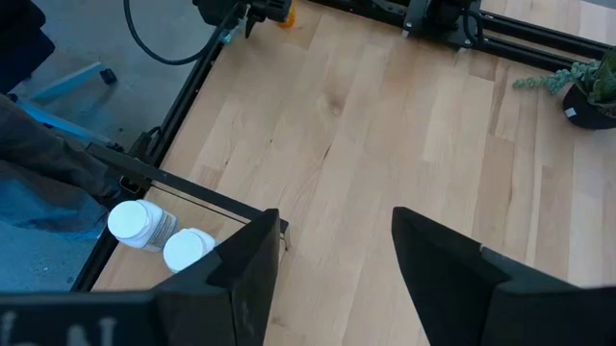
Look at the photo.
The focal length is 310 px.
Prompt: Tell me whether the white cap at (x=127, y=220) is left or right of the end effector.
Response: Left.

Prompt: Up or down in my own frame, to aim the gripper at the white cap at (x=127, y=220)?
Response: Down.

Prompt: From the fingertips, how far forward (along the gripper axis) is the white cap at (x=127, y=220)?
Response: 18.5 centimeters.

